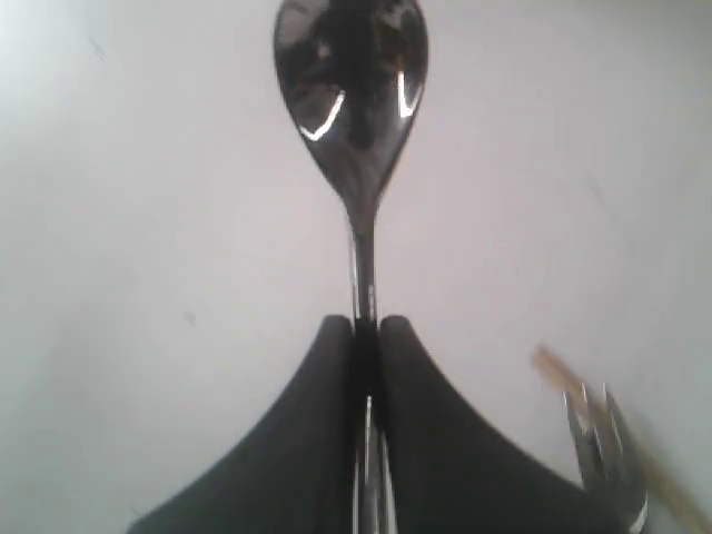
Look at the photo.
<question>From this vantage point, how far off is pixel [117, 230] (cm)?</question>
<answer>Around 28.4 cm</answer>
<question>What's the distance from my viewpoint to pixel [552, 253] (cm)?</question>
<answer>Around 24.9 cm</answer>
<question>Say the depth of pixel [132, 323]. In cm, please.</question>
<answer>Around 27.0 cm</answer>
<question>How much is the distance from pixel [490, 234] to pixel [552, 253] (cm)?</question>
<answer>Around 2.9 cm</answer>
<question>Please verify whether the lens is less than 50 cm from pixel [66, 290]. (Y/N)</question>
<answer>Y</answer>
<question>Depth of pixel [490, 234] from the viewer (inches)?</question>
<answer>Around 10.1 in</answer>
